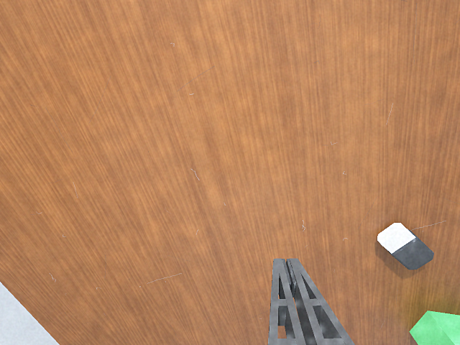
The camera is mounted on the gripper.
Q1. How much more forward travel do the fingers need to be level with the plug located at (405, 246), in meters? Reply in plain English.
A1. The fingertips would come level with the plug located at (405, 246) after a forward move of 0.054 meters.

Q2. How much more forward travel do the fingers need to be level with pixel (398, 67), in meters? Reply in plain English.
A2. The fingertips would come level with pixel (398, 67) after a forward move of 0.064 meters.

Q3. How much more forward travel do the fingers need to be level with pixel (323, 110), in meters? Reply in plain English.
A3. The fingertips would come level with pixel (323, 110) after a forward move of 0.064 meters.

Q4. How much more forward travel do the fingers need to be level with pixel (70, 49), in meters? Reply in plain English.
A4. The fingertips would come level with pixel (70, 49) after a forward move of 0.061 meters.

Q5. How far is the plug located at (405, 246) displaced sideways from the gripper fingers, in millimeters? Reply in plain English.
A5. With respect to the gripper tips, the lateral displacement of the plug located at (405, 246) is 107 millimeters right.

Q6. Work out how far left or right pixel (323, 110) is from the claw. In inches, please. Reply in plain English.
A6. Laterally, pixel (323, 110) lies away from the gripper tips by 1.2 inches right.

